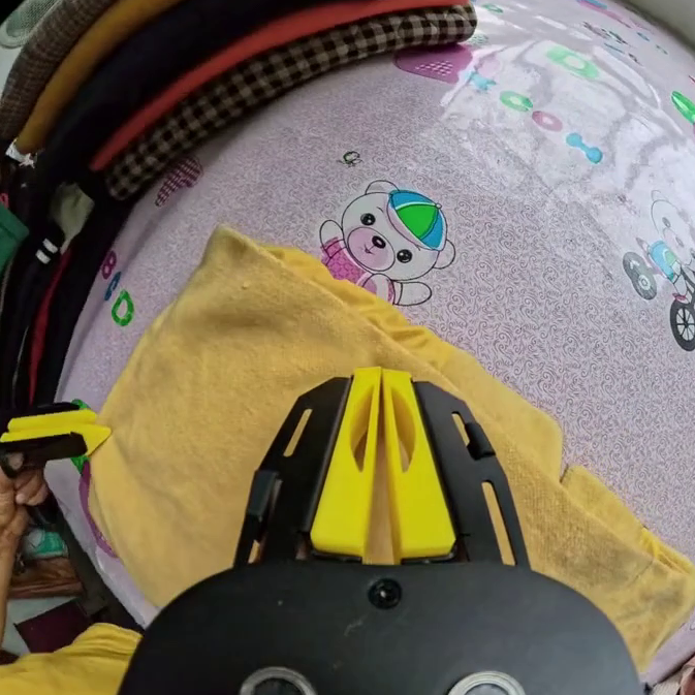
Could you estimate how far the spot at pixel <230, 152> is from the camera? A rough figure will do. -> Close to 32 centimeters.
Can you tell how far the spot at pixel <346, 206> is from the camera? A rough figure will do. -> Approximately 27 centimeters.
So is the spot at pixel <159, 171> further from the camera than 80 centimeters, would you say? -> nope
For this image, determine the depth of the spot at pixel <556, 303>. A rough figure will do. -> The camera is 22 centimeters from the spot at pixel <556, 303>.
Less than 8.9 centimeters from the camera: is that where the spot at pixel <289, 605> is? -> yep
